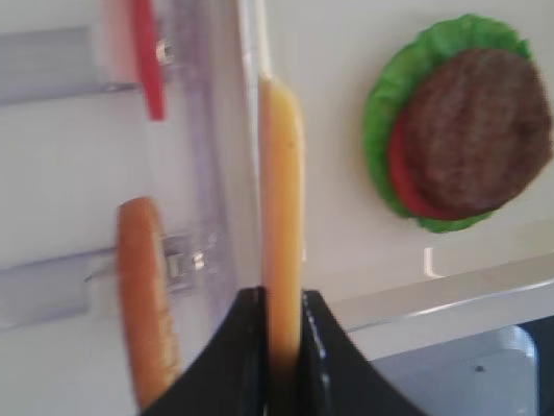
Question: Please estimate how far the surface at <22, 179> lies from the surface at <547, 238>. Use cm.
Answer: 33.3 cm.

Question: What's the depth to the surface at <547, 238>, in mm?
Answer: 355 mm.

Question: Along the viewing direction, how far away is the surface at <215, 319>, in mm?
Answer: 308 mm.

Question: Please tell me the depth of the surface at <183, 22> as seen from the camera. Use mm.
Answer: 276 mm.

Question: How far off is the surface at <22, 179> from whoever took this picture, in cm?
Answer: 27.1 cm.

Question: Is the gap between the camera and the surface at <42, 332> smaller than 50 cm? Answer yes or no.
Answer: Yes.

